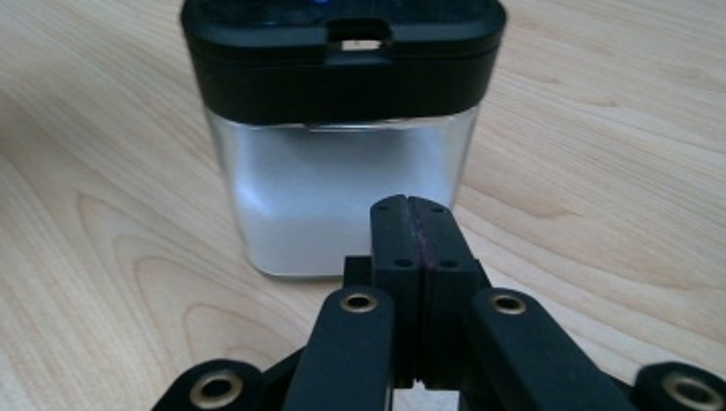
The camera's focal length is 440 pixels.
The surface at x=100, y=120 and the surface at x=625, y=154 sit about 25.0 cm from each other.
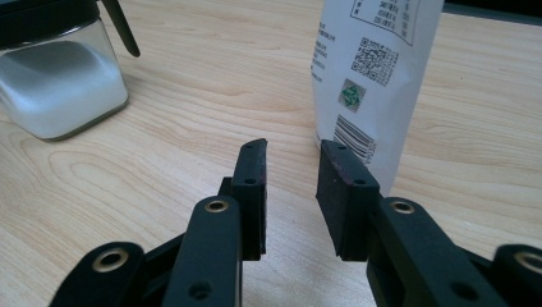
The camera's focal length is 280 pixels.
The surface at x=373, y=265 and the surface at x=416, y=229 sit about 1.6 cm from each other.
